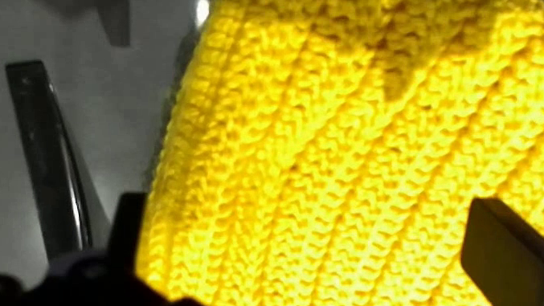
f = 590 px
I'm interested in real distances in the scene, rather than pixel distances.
The segment joining point (153, 100) and point (427, 175) has a length of 11.3 cm.
The segment joining point (348, 152) and point (174, 134) has a length of 6.9 cm.
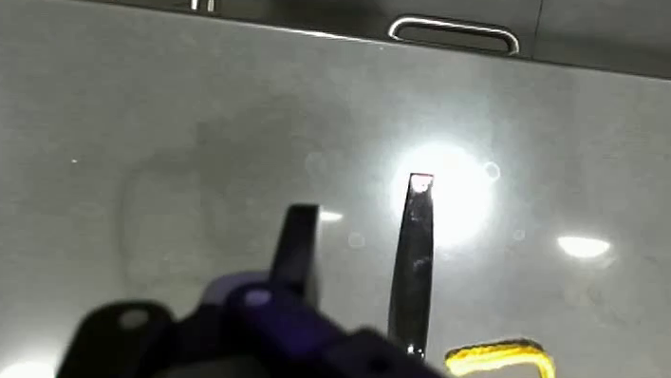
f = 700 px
The segment joining point (424, 131) and point (279, 327) has a length of 33.8 cm.
The segment joining point (102, 111) and point (443, 60) has a length of 21.1 cm.
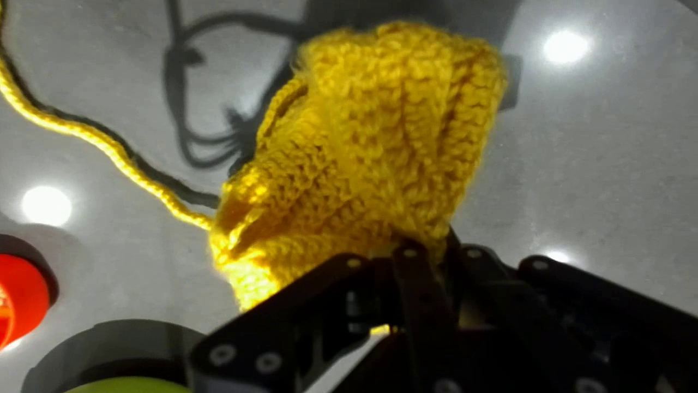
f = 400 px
The segment joining point (254, 327) and point (526, 211) has a length of 25.3 cm.
The segment joining point (44, 74) and point (154, 34) has a length of 7.1 cm.
